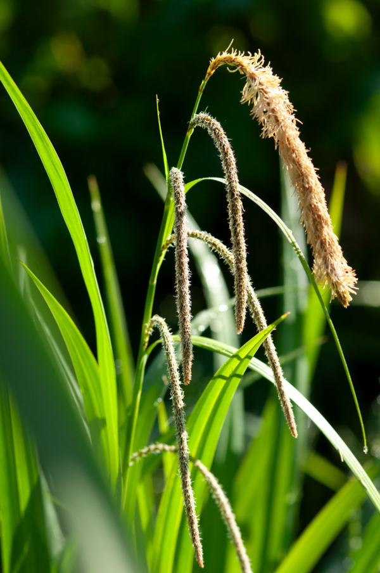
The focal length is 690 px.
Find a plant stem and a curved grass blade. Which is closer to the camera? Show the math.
Plant stem: at (147, 304), depth ≈ 29.3 cm
Curved grass blade: at (310, 277), depth ≈ 26.3 cm
Compare the depths: 26.3 < 29.3
Answer: curved grass blade
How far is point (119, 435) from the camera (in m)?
0.310
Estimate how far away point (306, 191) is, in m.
0.255
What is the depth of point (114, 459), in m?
0.305
